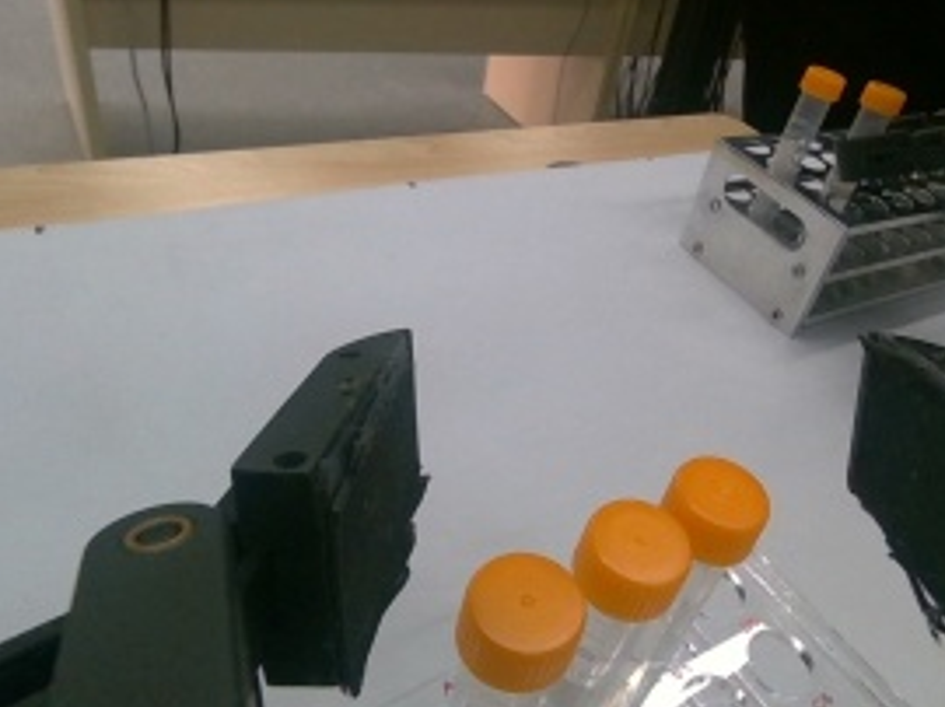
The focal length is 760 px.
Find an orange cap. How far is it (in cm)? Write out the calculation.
Location: (635, 558)
Edge pixels: (606, 610), (656, 509)
Span in pixels = sqrt((656 - 606)**2 + (610 - 509)**2) = 113 px
Physical span ~ 2.1 cm
Depth = focal length * physical span / span in pixels = 760 * 2.1 / 113 = 14.1 cm
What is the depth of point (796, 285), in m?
0.42
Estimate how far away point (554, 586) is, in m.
0.13
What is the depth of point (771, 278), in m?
0.43
